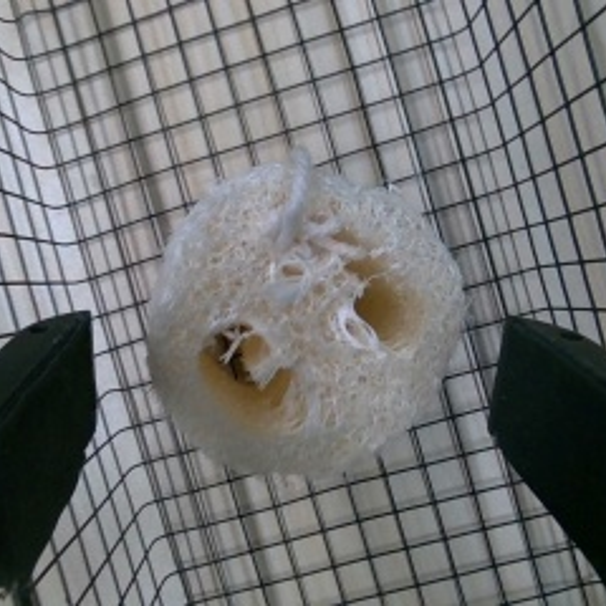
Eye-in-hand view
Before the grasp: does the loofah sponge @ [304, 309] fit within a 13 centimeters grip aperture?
Yes.
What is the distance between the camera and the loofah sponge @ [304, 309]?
Estimated at 10.3 centimeters.
